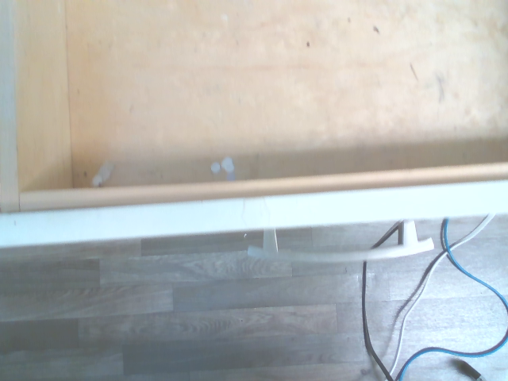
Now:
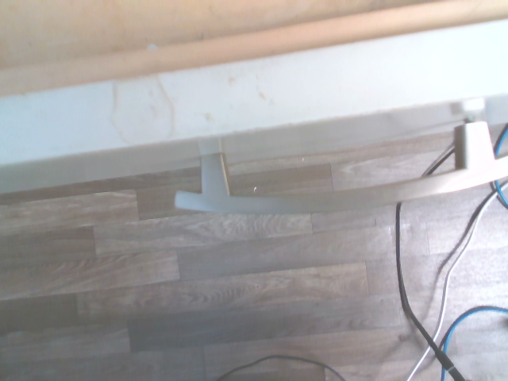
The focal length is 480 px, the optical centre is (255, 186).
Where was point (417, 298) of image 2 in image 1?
[378, 337]
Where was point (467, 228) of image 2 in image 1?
[422, 280]
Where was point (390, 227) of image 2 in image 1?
[358, 275]
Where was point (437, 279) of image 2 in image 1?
[395, 321]
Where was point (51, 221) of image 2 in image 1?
[61, 252]
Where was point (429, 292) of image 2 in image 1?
[388, 333]
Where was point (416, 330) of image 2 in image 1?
[376, 365]
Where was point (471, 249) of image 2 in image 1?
[424, 298]
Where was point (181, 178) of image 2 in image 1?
hidden
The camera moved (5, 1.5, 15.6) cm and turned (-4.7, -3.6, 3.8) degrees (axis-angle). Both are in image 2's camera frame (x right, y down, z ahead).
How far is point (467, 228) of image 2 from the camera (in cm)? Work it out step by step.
Match in image 1: (422, 280)
Lens distortion: small
Corrected for the turn = (422, 280) rotated by (4.7, 3.6, -3.8) degrees = (459, 229)
Shift in x = 459 - 467 = -8 px, too small to triangulate
Estimated depth ≈ 90.2 cm
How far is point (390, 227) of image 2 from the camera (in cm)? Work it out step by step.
Match in image 1: (358, 275)
Lens distortion: small
Corrected for the turn = (358, 275) rotated by (4.7, 3.6, -3.8) degrees = (393, 228)
Shift in x = 393 - 390 = 3 px, too small to triangulate
Estimated depth ≈ 91.4 cm
